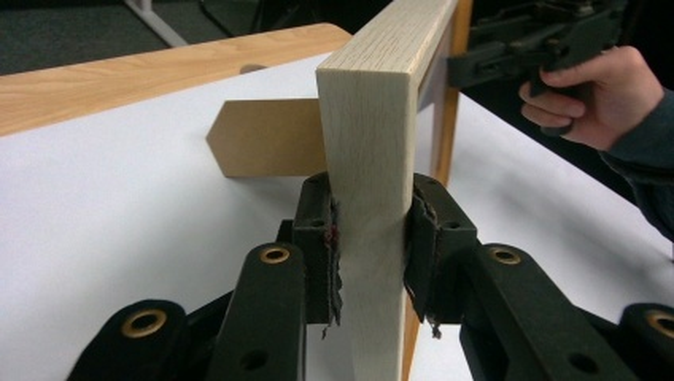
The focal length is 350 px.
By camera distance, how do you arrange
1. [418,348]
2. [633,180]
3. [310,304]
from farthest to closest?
1. [633,180]
2. [418,348]
3. [310,304]

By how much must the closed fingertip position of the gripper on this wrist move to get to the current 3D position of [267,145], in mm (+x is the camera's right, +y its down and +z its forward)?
(-59, -40, 131)

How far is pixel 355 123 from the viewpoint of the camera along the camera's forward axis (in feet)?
0.275

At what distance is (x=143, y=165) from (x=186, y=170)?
0.030 m

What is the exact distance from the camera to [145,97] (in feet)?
1.117

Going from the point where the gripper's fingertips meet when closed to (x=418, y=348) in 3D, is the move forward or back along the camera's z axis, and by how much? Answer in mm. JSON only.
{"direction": "forward", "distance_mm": 119}

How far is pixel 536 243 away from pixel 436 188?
311 mm

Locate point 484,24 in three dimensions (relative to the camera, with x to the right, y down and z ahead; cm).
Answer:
(12.2, -13.9, 28.6)

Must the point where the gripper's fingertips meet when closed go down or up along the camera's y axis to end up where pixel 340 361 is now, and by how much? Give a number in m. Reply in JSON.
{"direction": "down", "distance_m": 0.097}

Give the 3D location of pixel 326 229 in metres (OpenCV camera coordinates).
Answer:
(-0.002, 0.009, 0.079)

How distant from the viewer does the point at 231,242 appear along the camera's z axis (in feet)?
0.793

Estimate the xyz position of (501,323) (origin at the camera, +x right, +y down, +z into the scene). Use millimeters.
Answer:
(29, 23, 60)

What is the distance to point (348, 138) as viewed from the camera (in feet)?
0.283

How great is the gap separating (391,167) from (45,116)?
33.2 cm

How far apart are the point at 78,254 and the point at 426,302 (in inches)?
8.40

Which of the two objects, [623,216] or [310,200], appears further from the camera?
[623,216]

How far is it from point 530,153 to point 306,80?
1.064ft

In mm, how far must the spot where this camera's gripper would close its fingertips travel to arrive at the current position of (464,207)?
267

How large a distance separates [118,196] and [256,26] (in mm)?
1513

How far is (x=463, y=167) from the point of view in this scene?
0.402m

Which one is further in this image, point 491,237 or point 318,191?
point 491,237

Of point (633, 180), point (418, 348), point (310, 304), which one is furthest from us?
point (633, 180)

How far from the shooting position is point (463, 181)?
0.382 metres

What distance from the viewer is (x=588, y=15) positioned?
0.235 metres

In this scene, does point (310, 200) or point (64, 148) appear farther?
point (64, 148)

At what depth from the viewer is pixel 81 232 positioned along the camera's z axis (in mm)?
213

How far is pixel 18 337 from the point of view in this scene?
170 mm
